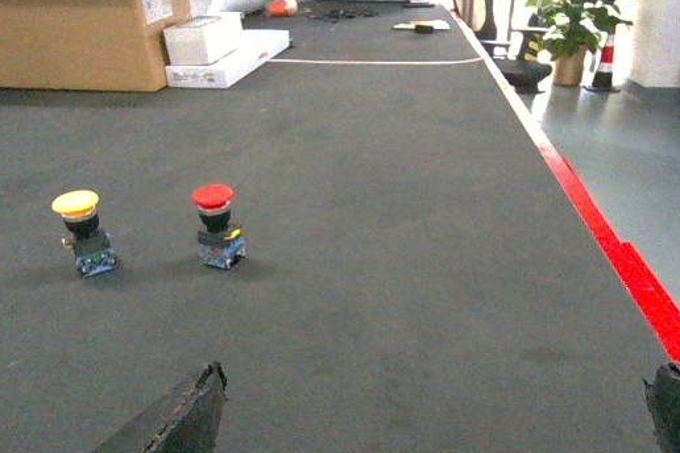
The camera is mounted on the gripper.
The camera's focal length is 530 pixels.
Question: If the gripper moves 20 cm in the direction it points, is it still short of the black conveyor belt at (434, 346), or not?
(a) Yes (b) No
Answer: a

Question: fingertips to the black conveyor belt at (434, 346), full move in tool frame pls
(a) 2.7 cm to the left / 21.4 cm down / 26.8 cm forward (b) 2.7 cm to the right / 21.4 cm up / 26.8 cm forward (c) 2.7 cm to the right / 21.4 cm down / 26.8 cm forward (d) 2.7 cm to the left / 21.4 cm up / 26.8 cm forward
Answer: c

